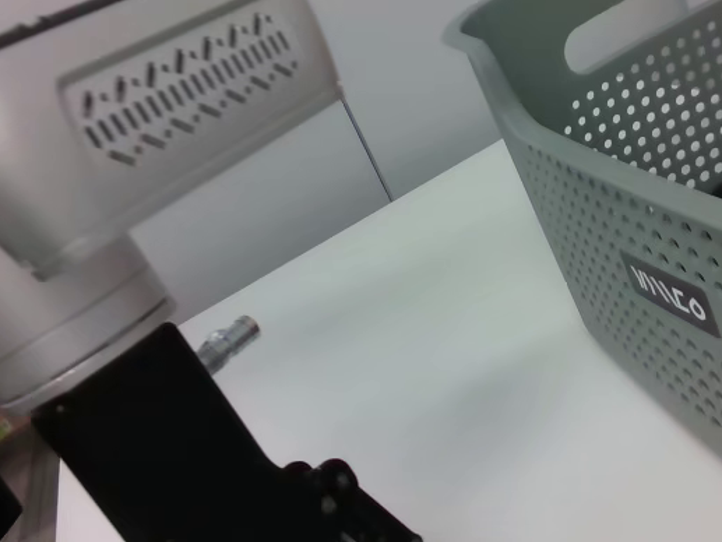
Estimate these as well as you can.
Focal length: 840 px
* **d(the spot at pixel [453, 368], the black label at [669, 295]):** 217 millimeters
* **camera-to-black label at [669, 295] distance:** 319 millimeters
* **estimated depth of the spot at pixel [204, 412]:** 260 millimeters
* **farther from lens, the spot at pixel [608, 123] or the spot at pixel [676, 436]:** the spot at pixel [608, 123]
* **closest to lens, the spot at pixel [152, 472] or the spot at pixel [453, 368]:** the spot at pixel [152, 472]
